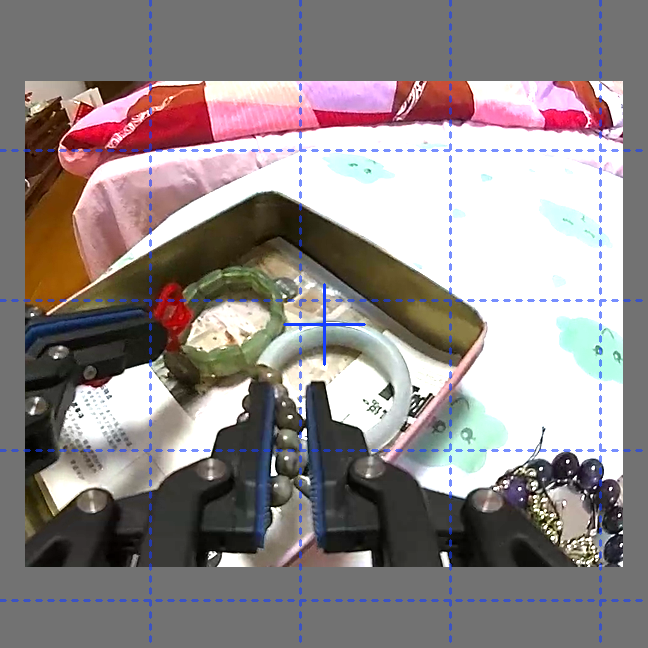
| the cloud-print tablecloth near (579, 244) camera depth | 24.2 cm |
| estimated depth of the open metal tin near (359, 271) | 20.4 cm |
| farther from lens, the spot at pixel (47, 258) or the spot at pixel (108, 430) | the spot at pixel (47, 258) |
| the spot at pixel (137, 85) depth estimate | 282.2 cm |
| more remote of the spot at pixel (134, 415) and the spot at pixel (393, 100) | the spot at pixel (393, 100) |
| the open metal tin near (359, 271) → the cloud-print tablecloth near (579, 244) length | 18.4 cm |
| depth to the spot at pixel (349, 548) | 7.1 cm |
